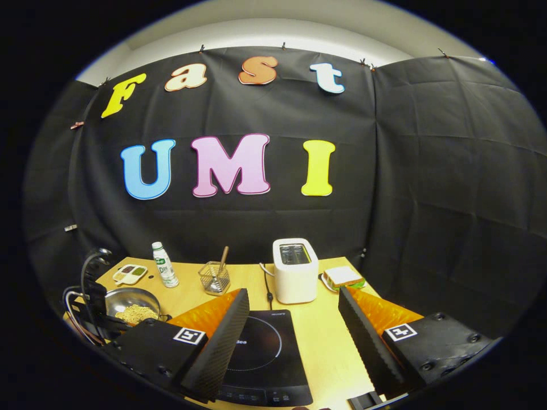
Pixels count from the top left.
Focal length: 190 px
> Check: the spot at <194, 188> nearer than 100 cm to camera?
yes
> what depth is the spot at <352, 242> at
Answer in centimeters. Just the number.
97.2
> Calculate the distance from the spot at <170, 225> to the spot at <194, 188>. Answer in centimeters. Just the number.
26.6
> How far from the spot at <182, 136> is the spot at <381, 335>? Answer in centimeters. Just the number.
98.0
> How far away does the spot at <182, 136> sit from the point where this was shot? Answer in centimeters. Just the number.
76.1
